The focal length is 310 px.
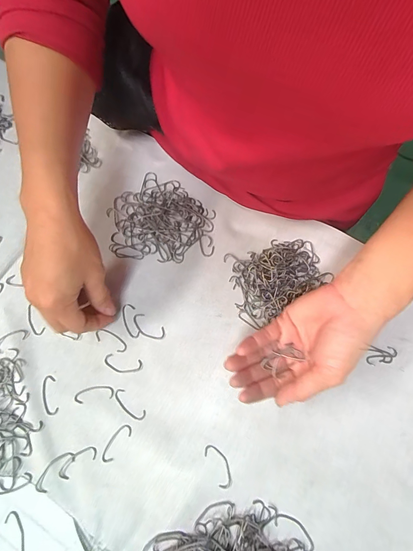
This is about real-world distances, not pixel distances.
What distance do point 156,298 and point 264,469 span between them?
0.643 feet

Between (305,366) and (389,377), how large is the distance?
0.109 m

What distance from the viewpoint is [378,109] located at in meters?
0.167

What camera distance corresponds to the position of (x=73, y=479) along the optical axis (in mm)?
290

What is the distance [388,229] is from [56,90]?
29.1 centimetres

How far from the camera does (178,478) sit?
0.947ft

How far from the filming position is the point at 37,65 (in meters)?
0.245

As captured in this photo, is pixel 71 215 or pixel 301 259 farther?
pixel 301 259

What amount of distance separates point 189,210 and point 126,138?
0.431ft

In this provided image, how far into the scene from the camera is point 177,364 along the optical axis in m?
0.321

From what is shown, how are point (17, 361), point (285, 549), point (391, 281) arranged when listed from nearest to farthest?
point (391, 281) → point (285, 549) → point (17, 361)

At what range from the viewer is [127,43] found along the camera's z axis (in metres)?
0.324

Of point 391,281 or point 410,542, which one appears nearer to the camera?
point 391,281

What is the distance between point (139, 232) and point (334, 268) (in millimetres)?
225

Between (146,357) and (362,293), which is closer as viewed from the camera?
(362,293)

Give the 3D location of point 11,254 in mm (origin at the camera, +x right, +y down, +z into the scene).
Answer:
(-222, -23, 357)

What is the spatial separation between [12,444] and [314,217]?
1.272 feet

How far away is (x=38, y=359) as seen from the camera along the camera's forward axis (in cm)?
32.1

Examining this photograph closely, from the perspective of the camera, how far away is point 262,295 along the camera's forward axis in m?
0.334

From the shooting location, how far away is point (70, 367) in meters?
0.320

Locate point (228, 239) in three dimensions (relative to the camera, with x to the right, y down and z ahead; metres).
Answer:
(0.025, -0.041, 0.359)

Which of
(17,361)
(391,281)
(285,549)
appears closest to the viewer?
(391,281)

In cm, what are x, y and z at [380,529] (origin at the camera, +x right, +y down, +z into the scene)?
(15.5, 22.6, 27.9)
